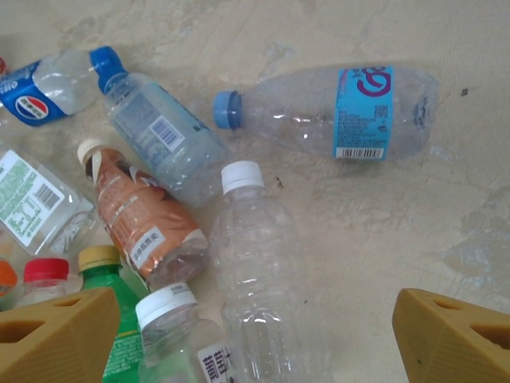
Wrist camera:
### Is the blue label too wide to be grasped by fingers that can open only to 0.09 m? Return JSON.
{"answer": false}

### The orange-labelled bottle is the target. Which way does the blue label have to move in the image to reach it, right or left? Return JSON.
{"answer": "left"}

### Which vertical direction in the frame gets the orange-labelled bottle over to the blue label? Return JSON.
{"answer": "up"}

